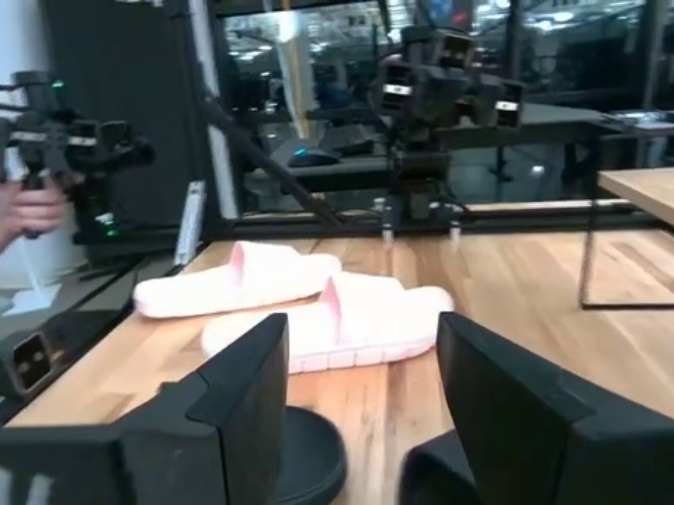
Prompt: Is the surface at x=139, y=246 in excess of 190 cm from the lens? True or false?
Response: False.

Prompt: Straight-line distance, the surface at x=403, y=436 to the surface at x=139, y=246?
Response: Approximately 64.8 cm.

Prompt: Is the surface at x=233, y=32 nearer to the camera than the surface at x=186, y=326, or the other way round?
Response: The surface at x=186, y=326.

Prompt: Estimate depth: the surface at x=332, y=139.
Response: Approximately 128.7 cm.

